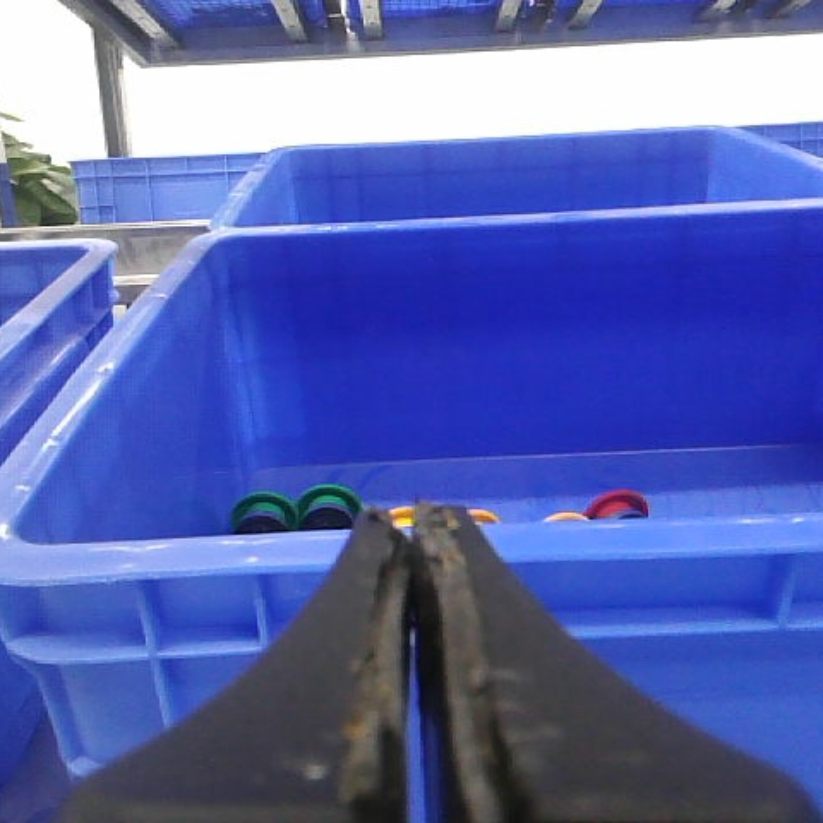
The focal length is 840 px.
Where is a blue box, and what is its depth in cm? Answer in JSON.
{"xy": [671, 167], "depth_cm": 75.6}
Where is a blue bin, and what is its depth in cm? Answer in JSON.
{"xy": [126, 189], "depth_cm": 140.2}
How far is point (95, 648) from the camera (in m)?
0.22
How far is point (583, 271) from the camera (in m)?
0.50
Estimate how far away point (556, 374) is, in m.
0.52
